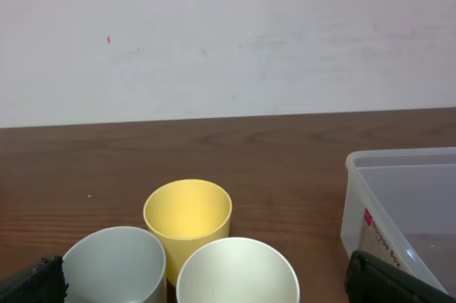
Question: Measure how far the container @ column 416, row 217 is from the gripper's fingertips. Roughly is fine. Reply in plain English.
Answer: 31cm away.

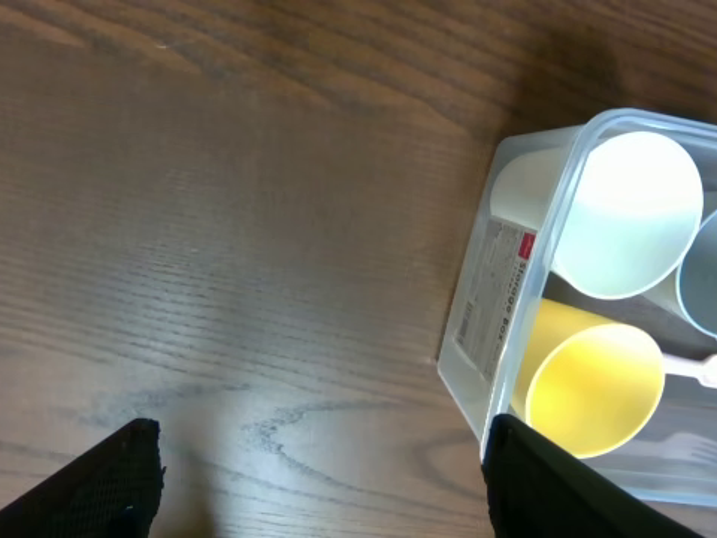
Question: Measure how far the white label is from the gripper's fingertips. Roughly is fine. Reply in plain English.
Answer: 19cm away.

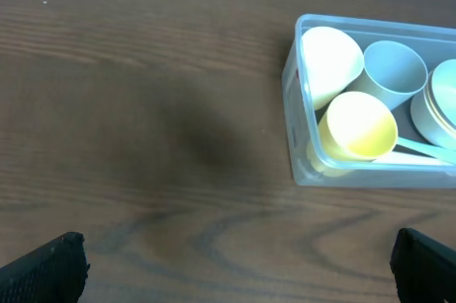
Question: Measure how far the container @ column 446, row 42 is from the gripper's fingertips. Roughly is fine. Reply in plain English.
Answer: 43cm away.

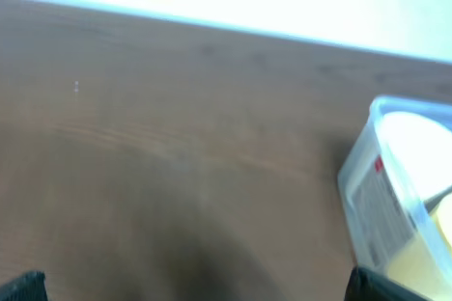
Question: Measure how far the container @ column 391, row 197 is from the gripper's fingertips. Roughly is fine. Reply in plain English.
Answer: 20cm away.

